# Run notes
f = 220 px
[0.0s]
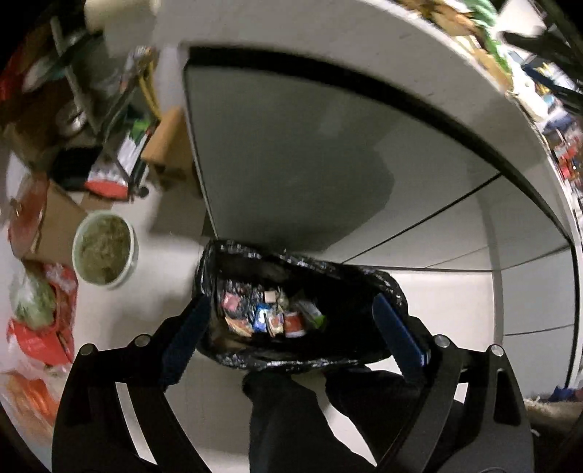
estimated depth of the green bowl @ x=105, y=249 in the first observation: 60.8 cm.
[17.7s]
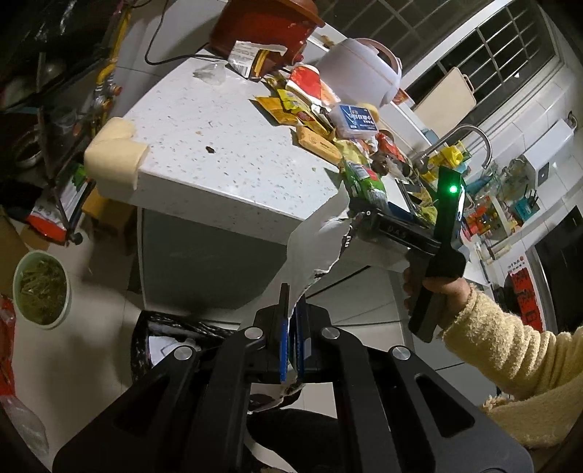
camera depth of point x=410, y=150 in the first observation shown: 19.5 cm.
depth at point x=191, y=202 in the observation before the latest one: 78.0 cm.
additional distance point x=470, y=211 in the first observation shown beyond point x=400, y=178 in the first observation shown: 6.3 cm.
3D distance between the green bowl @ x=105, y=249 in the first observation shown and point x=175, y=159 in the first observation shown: 43.6 cm.
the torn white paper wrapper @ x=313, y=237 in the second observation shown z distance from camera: 10.7 cm.
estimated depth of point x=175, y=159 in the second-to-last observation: 59.4 cm.
